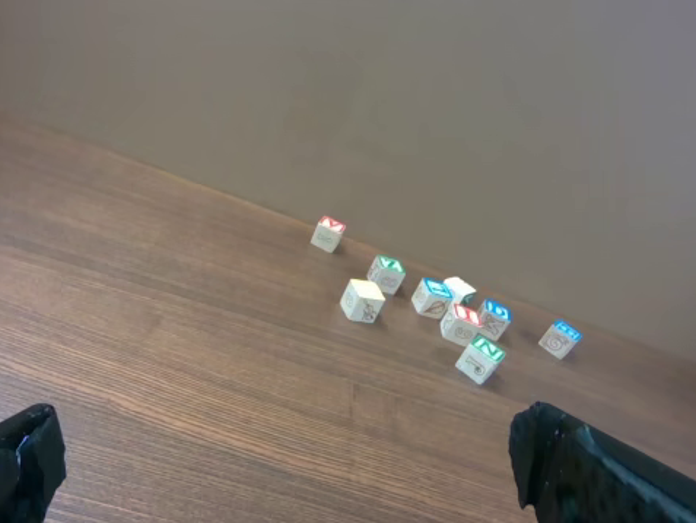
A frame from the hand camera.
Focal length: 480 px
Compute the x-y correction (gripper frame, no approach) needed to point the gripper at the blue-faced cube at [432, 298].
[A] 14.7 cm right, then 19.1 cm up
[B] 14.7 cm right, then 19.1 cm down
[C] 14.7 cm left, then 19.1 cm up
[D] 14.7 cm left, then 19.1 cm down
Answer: [B]
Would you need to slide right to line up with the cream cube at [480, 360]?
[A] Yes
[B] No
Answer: [A]
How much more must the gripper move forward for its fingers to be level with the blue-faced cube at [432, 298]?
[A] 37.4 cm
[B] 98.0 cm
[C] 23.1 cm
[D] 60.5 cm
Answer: [A]
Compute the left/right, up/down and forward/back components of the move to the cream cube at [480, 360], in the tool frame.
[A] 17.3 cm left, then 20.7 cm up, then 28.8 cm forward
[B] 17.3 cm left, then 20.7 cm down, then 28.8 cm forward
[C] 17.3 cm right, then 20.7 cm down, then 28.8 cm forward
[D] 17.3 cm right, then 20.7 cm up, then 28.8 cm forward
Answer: [C]
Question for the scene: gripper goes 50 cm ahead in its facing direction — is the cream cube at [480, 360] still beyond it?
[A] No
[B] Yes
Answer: [A]
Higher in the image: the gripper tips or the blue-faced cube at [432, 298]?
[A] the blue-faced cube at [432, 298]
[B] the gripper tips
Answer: [A]
